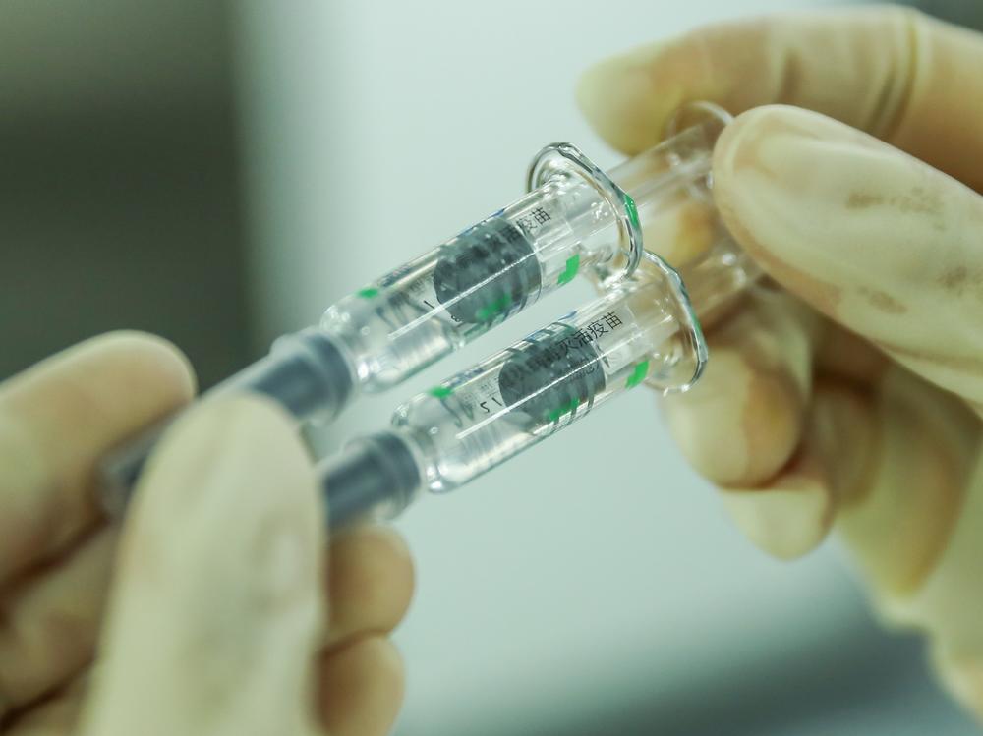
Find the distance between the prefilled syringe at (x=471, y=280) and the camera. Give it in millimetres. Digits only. 162
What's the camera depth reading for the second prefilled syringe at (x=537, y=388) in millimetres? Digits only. 161
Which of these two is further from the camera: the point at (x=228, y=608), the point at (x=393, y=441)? point at (x=393, y=441)
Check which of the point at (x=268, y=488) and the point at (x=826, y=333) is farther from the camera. point at (x=826, y=333)
